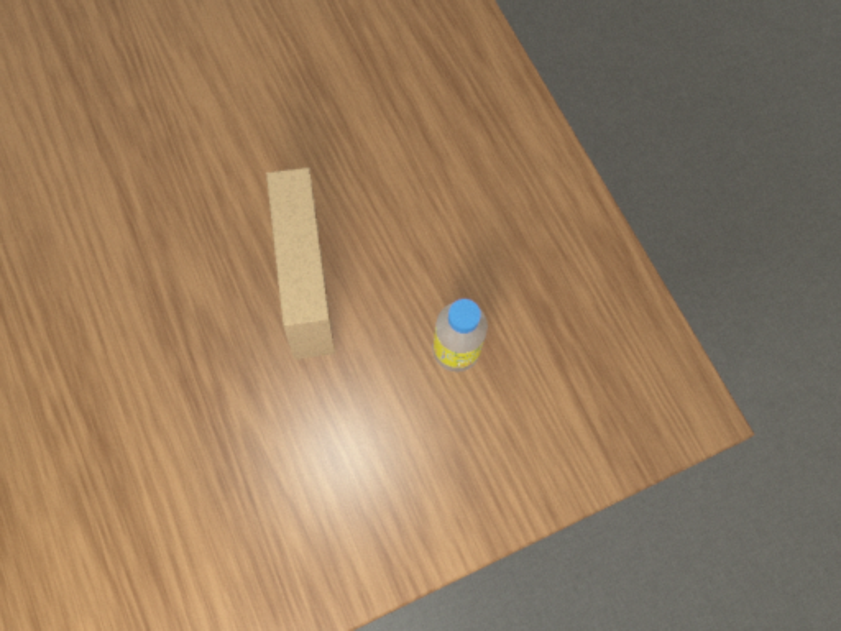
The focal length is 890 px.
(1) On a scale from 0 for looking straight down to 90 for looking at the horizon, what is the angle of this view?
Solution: 21°
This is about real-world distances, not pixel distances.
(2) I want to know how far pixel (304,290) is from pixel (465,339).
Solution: 0.16 meters
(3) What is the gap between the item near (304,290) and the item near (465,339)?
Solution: 0.10 meters
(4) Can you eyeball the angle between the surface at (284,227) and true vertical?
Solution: 90°
